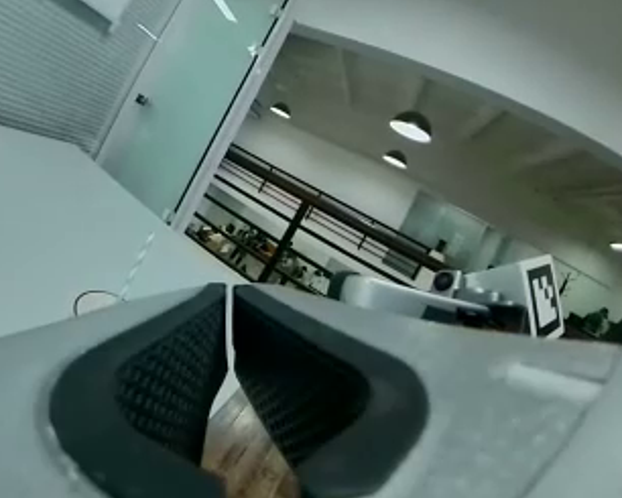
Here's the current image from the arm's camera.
Work out how much farther point column 267, row 68 lies from the camera than point column 108, row 212 does. Use m. Reply in plain English. -> Point column 267, row 68 is farther from the camera than point column 108, row 212 by 1.24 metres.
Which would the camera see as farther away: point column 1, row 125 or point column 90, row 84? Reply in plain English. -> Of the pair point column 1, row 125 and point column 90, row 84, the one farther out is point column 90, row 84.
10 metres — is point column 283, row 98 closer than that to the camera? Return a boolean. -> true
